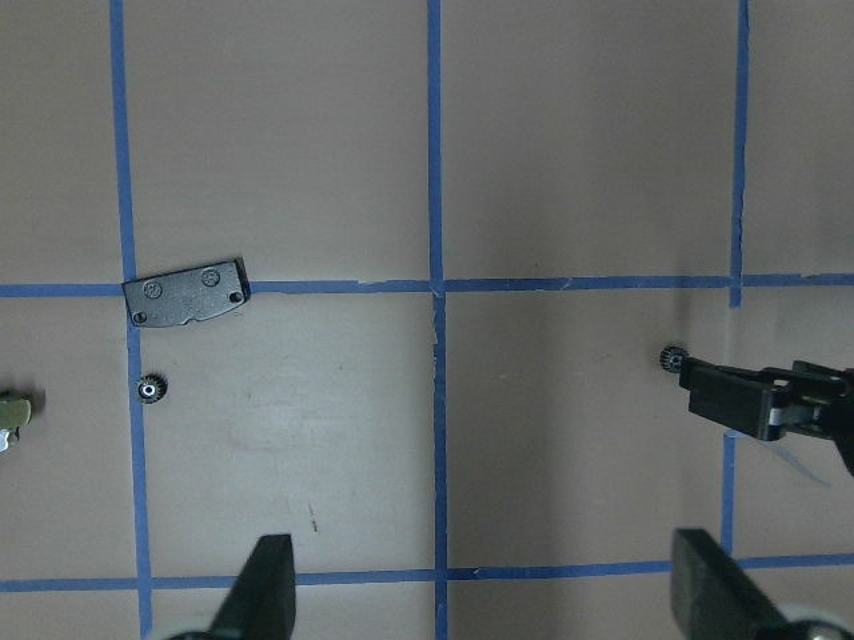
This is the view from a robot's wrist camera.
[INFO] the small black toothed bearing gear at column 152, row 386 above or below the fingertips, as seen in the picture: above
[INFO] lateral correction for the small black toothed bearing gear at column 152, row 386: left
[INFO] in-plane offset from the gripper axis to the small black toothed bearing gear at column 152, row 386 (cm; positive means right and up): [-23.1, -2.8]
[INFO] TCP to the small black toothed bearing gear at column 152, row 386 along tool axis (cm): 31.9
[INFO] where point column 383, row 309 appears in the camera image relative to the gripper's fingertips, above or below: above
